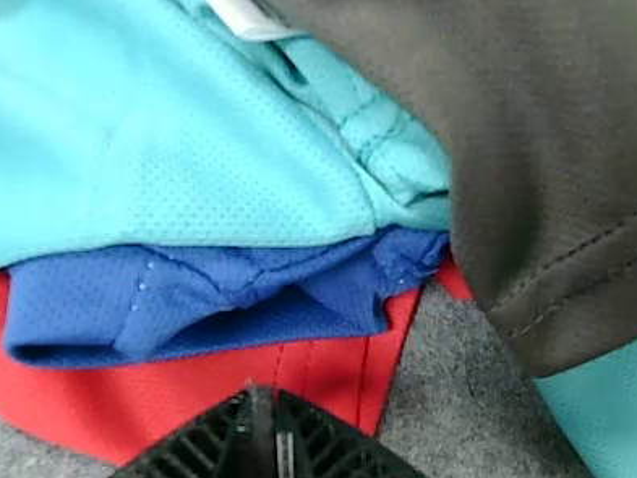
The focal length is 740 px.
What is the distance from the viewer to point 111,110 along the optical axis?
0.138 meters

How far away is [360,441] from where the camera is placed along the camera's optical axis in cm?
10.9

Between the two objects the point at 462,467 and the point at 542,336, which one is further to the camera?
the point at 462,467

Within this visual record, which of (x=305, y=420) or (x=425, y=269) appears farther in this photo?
(x=425, y=269)

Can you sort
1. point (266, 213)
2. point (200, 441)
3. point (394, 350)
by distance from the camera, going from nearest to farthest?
point (200, 441) → point (266, 213) → point (394, 350)

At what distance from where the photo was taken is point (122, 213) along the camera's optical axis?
132 millimetres

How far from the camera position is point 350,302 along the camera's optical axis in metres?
0.152

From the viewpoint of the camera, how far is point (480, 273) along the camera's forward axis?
0.415 feet

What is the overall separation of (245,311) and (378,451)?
0.172 feet

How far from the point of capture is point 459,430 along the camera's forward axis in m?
0.155

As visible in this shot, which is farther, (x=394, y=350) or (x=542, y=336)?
(x=394, y=350)

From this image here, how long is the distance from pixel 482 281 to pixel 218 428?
0.168 ft

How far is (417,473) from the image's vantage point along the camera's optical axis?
0.100 metres

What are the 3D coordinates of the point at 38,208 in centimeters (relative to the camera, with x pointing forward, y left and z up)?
(13.6, 5.2, 0.6)

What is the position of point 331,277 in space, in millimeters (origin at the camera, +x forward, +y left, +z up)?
(149, -3, -8)

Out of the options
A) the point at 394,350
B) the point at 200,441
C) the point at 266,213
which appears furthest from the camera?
the point at 394,350

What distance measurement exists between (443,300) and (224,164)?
0.061m

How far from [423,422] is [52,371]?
3.08 inches

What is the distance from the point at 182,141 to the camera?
13.5cm

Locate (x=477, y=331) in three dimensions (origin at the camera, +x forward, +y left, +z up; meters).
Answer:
(0.163, -0.035, -0.021)

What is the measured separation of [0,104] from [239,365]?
68 mm

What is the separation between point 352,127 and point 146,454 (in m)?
0.067

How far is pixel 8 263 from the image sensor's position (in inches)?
5.48
